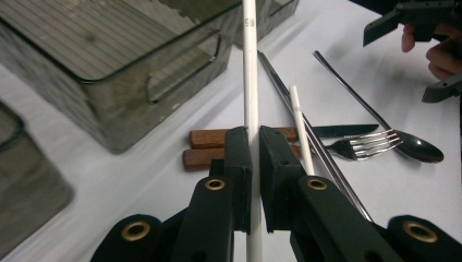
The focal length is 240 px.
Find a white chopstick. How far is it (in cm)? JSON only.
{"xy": [292, 90], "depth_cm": 23.7}
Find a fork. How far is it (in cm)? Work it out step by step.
Position in the image: (356, 147)
Opposite edges: (361, 135), (366, 159)
Apparent span = sqrt((366 - 361)^2 + (159 - 135)^2) = 25 px
Real span: about 2.5 cm
Distance from the camera = focal length * real span / apparent span = 240 * 2.5 / 25 = 24.0 cm
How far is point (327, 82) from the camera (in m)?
0.28
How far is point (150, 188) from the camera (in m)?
0.17
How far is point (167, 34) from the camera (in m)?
0.27
